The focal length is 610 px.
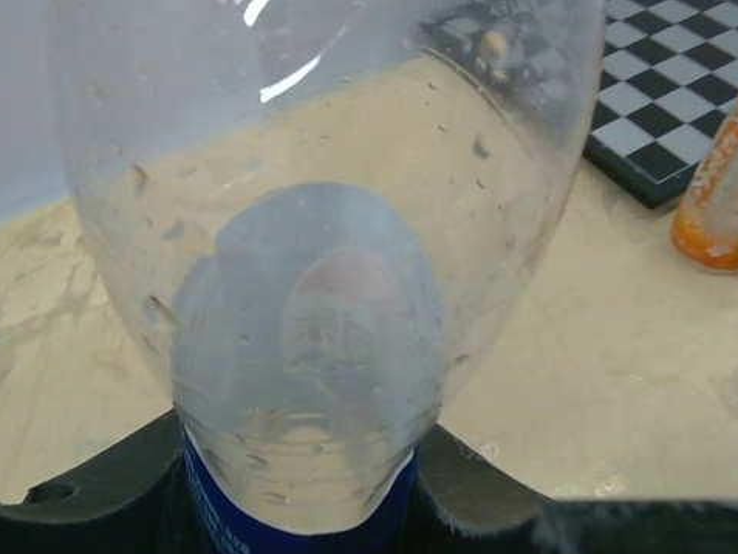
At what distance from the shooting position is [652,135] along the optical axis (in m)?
0.501

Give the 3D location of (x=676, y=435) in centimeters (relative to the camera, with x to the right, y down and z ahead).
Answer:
(18.6, 9.6, 37.1)

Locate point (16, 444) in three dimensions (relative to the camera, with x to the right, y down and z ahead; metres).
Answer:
(-0.231, 0.110, 0.382)

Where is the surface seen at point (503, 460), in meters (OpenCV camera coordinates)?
(0.081, 0.110, 0.366)

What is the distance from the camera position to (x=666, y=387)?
39.0 cm

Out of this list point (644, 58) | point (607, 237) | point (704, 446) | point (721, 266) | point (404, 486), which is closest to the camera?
point (404, 486)

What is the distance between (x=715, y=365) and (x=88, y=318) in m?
0.436

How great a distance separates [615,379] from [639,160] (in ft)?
0.627

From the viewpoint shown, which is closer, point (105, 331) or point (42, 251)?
point (105, 331)

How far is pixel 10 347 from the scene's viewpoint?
0.427m

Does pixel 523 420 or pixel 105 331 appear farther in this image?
pixel 105 331

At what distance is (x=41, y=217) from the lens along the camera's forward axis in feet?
1.661

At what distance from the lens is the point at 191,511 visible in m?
0.088

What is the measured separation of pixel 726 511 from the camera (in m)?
0.035

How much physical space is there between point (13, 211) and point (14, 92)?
0.339 ft

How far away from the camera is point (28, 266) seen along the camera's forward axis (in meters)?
0.472

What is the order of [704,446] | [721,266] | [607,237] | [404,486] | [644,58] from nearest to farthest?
[404,486] → [704,446] → [721,266] → [607,237] → [644,58]

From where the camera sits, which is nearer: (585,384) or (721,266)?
(585,384)

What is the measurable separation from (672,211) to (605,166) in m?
0.061

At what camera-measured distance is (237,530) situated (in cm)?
8.5

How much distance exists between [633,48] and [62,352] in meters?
0.561

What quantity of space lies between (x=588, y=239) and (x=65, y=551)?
18.23 inches

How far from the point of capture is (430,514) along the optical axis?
67mm
